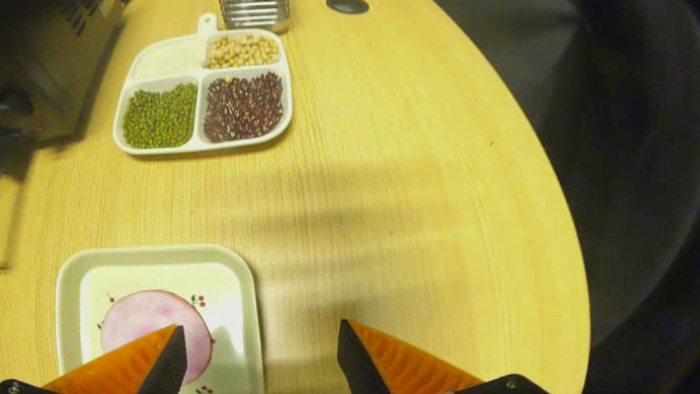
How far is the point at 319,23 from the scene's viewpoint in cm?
32.3

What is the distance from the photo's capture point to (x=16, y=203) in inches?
7.07

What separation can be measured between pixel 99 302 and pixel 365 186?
0.220 meters

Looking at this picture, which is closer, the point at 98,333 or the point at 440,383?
the point at 440,383

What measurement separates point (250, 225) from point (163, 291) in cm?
8.0

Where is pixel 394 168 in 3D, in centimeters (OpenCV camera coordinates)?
(3.5, -2.4, 25.0)

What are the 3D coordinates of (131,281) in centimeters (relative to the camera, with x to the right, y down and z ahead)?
(-14.8, 6.9, 18.0)

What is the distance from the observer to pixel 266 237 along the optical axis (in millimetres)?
211

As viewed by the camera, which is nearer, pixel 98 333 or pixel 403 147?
pixel 98 333

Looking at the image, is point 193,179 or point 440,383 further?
point 193,179

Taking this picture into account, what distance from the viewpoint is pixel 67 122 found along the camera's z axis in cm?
19.2

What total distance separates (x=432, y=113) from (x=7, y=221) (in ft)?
1.373

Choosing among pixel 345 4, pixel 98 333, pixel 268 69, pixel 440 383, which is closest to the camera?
pixel 440 383

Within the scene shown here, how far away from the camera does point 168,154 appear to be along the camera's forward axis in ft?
0.741

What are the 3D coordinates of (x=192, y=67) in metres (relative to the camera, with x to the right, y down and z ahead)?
(-0.137, -0.139, 0.251)

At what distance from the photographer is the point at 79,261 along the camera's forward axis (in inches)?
6.59

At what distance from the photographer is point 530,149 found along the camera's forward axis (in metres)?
0.288

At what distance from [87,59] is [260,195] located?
0.804 ft

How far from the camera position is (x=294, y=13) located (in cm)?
32.7

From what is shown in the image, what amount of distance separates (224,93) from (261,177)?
0.306ft

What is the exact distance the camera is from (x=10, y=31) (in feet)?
0.318

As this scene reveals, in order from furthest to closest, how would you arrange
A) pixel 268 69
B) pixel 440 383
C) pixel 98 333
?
pixel 268 69
pixel 98 333
pixel 440 383

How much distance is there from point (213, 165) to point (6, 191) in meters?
0.232
